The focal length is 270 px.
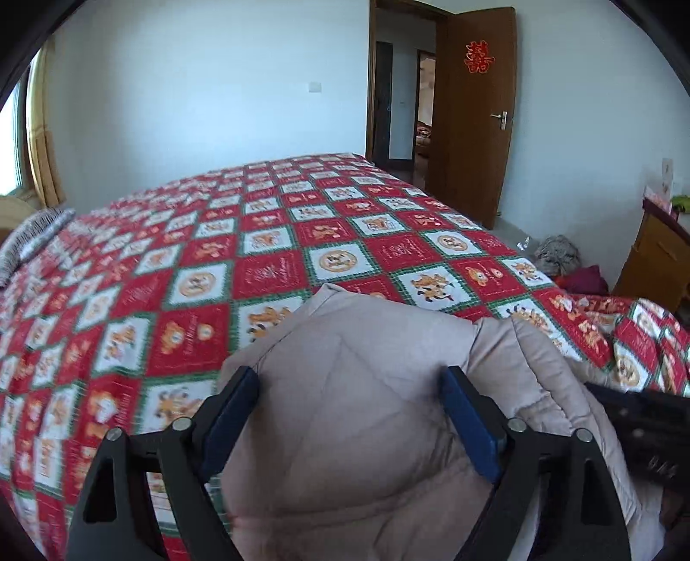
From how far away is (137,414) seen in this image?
0.156 meters

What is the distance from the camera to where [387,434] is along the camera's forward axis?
0.099 metres

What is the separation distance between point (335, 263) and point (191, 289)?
7.34 inches

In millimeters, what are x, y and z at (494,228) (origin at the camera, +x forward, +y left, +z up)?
(1804, -1155, 536)

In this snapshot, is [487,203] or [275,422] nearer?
[275,422]

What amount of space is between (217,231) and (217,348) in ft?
0.907

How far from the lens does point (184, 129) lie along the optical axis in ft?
3.506

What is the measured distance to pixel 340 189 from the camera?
0.575 metres

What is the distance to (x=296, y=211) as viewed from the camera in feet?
1.555

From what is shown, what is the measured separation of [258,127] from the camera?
1.266 m

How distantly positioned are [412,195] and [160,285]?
51.2cm

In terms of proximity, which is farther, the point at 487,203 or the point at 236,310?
the point at 487,203

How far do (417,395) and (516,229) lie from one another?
6.653ft

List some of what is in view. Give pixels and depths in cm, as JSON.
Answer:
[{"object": "padded coat", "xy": [367, 432], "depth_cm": 9.9}, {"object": "bed", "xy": [268, 242], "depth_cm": 37.8}]

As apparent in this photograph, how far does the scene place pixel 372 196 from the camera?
535mm

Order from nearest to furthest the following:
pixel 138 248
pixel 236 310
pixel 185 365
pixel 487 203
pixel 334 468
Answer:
1. pixel 334 468
2. pixel 185 365
3. pixel 236 310
4. pixel 138 248
5. pixel 487 203

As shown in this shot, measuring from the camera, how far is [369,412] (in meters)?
0.104

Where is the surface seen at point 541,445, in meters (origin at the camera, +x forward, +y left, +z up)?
(0.054, -0.058, -0.044)
